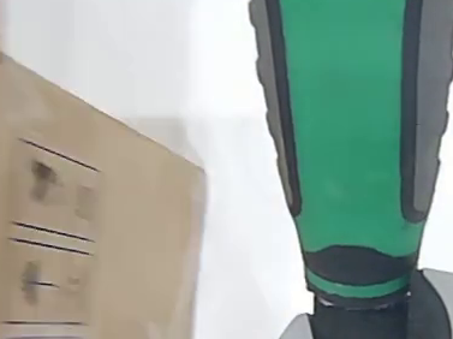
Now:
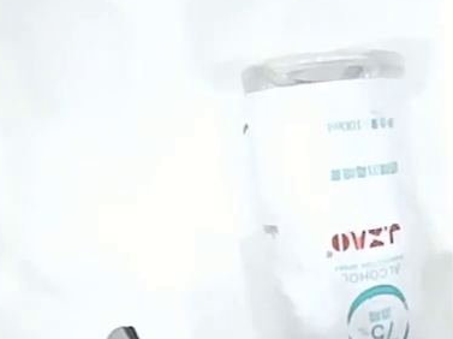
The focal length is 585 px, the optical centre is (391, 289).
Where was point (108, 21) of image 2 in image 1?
out of view
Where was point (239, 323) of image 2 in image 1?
out of view
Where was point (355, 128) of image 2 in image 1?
out of view
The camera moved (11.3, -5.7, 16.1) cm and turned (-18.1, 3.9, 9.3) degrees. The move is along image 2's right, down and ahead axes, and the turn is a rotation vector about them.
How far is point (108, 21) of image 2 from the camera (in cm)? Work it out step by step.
In image 1: out of view, so can't triangulate
Depth by eye ≈ 15.8 cm
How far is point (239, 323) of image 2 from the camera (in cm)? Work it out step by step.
In image 1: out of view, so can't triangulate
Depth by eye ≈ 18.4 cm
